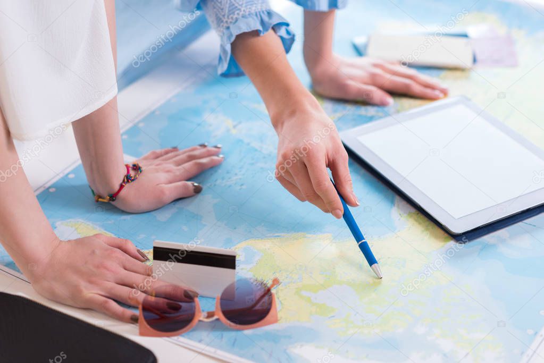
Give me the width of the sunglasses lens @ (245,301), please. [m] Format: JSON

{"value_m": 0.054}

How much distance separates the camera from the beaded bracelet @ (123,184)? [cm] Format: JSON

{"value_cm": 100.6}

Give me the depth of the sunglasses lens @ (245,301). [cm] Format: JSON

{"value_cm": 87.5}

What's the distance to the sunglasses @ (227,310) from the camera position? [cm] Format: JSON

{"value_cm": 87.2}

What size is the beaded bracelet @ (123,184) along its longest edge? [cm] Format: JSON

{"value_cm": 6.7}

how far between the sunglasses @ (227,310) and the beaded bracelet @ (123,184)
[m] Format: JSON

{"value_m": 0.228}

